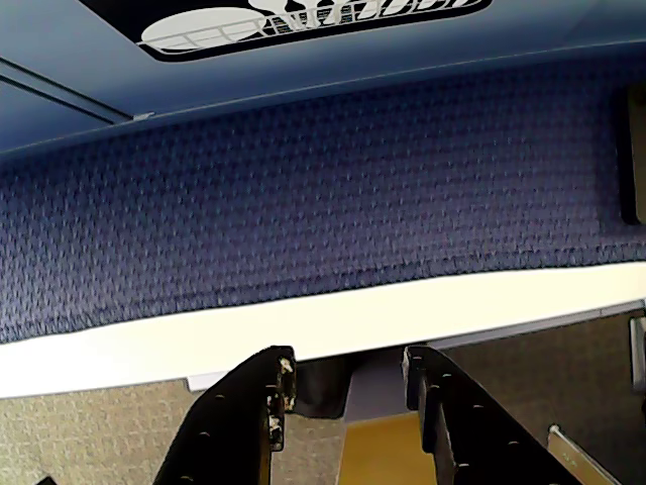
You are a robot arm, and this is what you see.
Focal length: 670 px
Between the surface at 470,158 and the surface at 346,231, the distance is 7.3 cm.
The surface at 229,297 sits 34.9 cm from the camera.
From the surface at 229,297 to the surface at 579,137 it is 19.9 cm.
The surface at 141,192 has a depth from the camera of 34.3 cm.
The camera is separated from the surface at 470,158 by 33.5 cm.
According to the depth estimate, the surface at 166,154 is 34.0 cm from the camera.
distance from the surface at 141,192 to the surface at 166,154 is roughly 2.4 cm
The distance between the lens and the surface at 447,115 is 33.2 cm.
